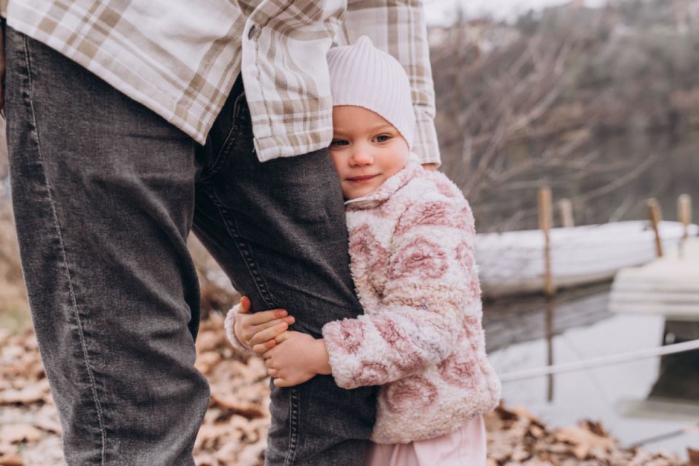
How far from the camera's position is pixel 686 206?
9609 millimetres

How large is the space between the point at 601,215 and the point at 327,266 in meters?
11.5

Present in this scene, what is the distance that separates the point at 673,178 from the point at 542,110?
516 inches

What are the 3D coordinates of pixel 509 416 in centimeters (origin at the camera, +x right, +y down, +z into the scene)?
(88, 100, 356)

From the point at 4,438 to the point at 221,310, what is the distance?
2523 mm

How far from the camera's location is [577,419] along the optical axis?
4820mm

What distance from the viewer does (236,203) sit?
3.46ft

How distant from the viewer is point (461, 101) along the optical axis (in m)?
5.29

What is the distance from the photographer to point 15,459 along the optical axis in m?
2.09

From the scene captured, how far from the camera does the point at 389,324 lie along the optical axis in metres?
1.12

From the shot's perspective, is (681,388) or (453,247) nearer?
(453,247)

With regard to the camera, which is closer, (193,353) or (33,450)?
(193,353)

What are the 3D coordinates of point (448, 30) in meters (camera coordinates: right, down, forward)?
(0.70, -1.43, 4.58)

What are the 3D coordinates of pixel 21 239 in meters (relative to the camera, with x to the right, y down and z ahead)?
(-0.45, 0.01, 0.88)

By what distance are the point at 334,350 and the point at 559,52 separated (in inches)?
187

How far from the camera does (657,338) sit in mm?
7527

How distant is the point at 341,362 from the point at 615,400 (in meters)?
5.04

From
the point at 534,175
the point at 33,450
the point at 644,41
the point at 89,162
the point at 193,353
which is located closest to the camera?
the point at 89,162

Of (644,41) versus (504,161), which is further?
(644,41)

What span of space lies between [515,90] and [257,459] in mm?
3413

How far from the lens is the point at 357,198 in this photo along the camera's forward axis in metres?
1.23

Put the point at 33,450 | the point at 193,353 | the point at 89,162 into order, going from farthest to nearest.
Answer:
the point at 33,450
the point at 193,353
the point at 89,162

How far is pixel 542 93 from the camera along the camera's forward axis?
5027 mm
